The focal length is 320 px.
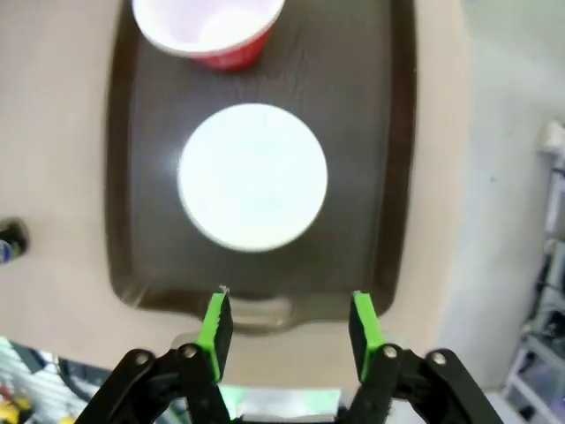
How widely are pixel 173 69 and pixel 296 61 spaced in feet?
0.384

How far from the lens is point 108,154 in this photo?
0.860ft

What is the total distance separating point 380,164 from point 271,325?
0.189m

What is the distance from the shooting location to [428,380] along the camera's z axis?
0.303ft

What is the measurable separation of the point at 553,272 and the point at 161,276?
179.1 cm

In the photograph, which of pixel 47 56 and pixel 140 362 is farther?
pixel 47 56

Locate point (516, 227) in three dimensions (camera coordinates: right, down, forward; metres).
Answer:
(1.130, 0.042, 1.302)

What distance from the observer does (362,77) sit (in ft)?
0.922

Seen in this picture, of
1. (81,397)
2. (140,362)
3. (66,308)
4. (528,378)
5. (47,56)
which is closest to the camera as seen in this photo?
(140,362)

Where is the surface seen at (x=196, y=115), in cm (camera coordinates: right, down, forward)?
(-8.5, -9.7, 28.1)

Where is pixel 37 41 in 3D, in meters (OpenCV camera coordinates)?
(-0.295, -0.210, 0.251)

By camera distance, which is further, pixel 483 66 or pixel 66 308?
pixel 483 66

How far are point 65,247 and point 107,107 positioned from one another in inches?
6.64

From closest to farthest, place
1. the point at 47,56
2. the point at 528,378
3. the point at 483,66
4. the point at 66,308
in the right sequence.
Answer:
the point at 47,56 → the point at 66,308 → the point at 483,66 → the point at 528,378

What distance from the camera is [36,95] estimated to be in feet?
0.872

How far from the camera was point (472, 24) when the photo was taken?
109.9 centimetres

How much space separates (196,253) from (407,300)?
23.4 centimetres

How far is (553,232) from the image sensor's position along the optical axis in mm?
1310

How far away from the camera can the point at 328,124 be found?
28.9cm

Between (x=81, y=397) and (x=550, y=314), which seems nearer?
(x=81, y=397)

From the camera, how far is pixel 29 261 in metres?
0.304

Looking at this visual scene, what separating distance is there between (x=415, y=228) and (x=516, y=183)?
1.360 metres

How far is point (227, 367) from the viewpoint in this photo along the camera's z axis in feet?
1.124
